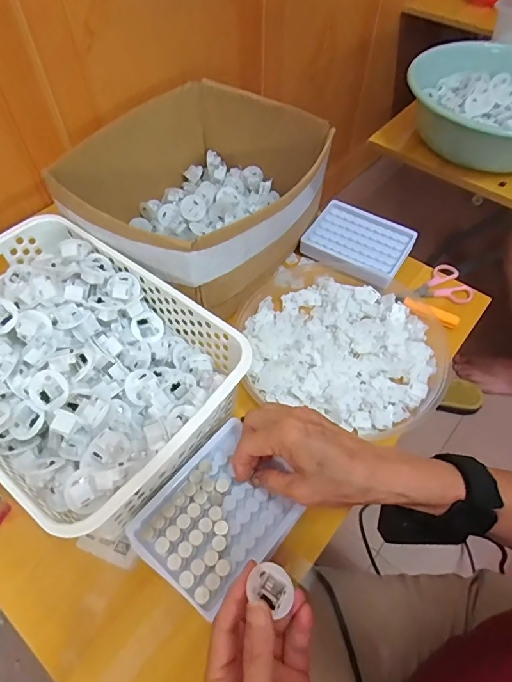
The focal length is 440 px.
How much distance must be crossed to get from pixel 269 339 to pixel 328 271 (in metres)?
0.152

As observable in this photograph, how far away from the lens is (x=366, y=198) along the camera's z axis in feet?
3.758

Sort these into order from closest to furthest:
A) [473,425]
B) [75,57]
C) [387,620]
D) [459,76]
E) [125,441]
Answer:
[125,441] → [387,620] → [75,57] → [459,76] → [473,425]

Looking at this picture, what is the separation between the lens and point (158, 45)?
2.251 feet

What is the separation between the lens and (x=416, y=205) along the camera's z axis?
1.090 m

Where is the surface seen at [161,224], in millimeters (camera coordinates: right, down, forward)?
(-129, -159, 599)

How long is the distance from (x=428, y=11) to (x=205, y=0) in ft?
1.914

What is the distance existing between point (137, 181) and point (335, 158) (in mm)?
834

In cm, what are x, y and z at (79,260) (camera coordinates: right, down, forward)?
(-17.9, -8.1, 44.5)

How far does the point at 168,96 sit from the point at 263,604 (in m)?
0.597

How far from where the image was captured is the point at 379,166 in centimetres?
103.3

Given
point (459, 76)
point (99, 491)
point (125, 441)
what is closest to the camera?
point (99, 491)

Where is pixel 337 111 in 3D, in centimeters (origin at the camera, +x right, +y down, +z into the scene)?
(22.7, -63.8, 122.1)

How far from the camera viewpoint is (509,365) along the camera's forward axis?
1.006 metres

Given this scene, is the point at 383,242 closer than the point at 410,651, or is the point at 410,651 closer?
the point at 410,651

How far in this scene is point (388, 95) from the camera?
1221 mm

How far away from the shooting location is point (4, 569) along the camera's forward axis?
0.388 metres

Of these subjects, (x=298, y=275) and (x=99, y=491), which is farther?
(x=298, y=275)

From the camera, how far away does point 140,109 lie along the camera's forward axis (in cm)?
59.9

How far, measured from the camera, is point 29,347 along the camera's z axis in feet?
1.279

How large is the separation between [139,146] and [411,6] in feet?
2.533

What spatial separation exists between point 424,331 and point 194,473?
312mm

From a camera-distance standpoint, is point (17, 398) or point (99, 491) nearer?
point (99, 491)
